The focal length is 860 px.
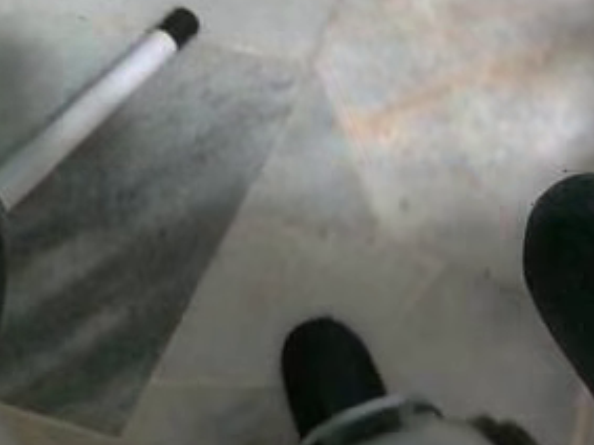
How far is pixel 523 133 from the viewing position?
65.9 cm

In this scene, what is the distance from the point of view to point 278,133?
2.180ft

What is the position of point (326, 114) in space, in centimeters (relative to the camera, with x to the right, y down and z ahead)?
(2.2, -8.4, 66.3)

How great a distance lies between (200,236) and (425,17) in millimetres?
243

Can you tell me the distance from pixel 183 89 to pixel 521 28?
264 millimetres

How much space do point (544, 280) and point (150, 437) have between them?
1.958 feet

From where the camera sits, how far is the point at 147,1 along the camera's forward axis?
669 mm

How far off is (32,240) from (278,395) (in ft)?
0.75

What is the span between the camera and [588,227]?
9.4cm

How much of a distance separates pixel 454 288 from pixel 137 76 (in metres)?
0.28

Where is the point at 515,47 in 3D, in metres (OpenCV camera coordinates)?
(0.165, -0.134, 0.659)

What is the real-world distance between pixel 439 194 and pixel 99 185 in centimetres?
26.4

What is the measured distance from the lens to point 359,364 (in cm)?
64.1

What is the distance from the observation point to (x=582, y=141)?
0.66 m

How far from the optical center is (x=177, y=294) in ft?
2.18

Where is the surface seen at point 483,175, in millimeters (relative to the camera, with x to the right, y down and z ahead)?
(139, -37, 659)

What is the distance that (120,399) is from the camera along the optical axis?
66.3 centimetres

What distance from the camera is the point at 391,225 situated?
661 millimetres
